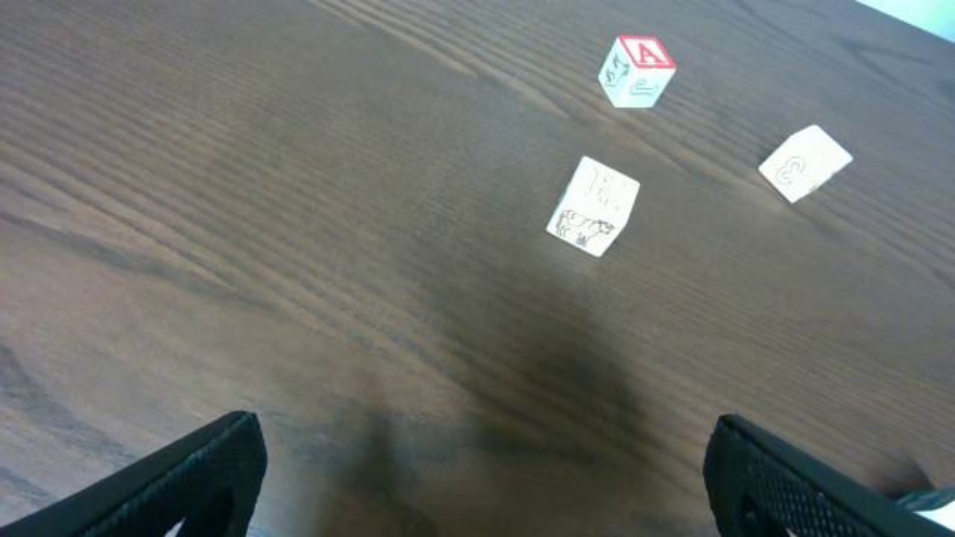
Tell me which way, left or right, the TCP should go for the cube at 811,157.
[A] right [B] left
A
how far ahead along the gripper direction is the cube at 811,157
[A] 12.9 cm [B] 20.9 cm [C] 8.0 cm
B
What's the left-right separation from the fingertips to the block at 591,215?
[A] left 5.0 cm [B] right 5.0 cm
B
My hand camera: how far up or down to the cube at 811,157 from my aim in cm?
Up 0.8 cm
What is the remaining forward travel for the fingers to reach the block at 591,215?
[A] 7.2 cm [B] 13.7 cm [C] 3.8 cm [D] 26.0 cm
B
